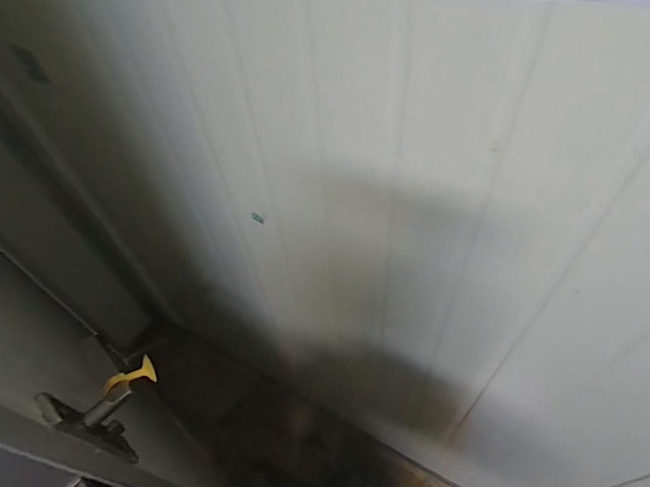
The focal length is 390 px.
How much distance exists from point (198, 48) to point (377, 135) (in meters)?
0.25

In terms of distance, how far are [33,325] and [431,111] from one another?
1.41 metres

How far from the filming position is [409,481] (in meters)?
1.22

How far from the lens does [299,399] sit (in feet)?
4.56

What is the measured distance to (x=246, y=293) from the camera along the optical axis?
958mm

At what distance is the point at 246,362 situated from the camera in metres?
1.47

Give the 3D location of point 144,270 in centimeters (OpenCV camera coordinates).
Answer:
(-63.6, 9.6, 137.9)

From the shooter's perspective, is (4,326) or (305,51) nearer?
(305,51)

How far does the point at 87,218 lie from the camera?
1.22 m

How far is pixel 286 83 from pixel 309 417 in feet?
3.95

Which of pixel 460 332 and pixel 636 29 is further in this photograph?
pixel 460 332

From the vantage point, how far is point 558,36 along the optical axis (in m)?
0.28

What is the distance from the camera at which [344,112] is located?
42.8 cm

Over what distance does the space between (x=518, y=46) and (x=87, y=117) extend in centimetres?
99.4

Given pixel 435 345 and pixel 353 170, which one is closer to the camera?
pixel 353 170

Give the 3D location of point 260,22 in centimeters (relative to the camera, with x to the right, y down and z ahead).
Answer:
(-6.7, -23.1, 40.7)

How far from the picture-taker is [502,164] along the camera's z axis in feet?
1.22

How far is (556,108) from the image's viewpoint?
314 millimetres

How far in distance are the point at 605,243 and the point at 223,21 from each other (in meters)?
0.45

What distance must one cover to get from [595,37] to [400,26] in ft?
0.47

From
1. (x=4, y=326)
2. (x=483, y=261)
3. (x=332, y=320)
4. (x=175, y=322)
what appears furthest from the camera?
(x=175, y=322)

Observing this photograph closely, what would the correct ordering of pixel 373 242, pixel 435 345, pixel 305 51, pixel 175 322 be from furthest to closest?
pixel 175 322 → pixel 435 345 → pixel 373 242 → pixel 305 51

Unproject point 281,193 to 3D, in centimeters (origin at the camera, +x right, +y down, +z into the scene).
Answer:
(-6.5, -7.5, 58.0)
